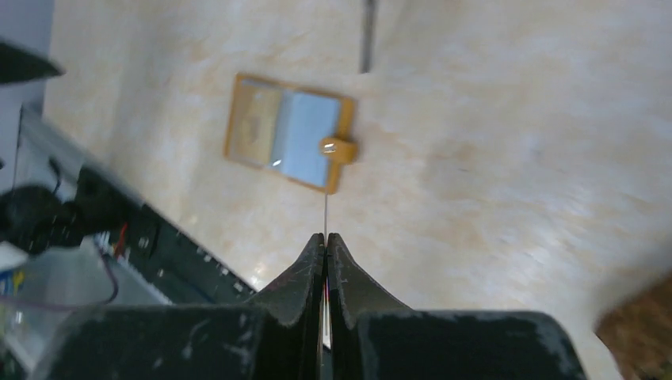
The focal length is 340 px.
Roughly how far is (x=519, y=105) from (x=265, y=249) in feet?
1.051

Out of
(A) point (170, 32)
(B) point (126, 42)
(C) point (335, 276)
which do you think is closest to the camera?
(C) point (335, 276)

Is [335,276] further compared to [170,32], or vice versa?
[170,32]

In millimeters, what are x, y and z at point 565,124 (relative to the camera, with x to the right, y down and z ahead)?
(189, -56, 279)

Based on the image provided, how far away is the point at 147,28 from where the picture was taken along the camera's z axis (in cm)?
46.7

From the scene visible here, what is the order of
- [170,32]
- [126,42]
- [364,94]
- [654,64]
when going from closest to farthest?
[654,64]
[364,94]
[170,32]
[126,42]

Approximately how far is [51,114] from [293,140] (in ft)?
1.675

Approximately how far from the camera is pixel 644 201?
264mm

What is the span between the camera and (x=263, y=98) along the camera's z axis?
0.397m

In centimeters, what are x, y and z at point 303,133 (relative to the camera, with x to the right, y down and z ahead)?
(-3.6, -6.4, 37.6)

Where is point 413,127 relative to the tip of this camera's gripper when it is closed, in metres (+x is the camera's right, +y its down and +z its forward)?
(0.079, -0.084, 0.184)

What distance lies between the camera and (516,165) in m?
0.299

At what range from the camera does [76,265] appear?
627mm

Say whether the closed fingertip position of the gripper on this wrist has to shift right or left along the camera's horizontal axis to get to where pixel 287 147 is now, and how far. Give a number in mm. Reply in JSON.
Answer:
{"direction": "left", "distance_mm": 51}

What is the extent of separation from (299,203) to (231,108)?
14.6cm

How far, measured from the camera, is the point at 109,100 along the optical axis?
20.61 inches

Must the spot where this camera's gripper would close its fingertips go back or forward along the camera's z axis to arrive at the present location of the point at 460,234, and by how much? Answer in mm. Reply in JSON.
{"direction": "forward", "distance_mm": 180}

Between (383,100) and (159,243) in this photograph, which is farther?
(159,243)

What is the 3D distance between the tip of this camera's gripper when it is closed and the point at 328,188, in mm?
232

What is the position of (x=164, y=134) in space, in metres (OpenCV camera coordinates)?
(-0.244, -0.081, 0.483)

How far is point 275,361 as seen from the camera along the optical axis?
0.040 metres

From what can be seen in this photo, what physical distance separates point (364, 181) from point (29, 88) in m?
0.669

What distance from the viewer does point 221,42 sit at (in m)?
0.416

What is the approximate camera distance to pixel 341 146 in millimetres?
352

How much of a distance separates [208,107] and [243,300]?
0.259m

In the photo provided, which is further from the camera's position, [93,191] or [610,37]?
[93,191]

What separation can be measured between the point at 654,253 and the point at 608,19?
0.609ft
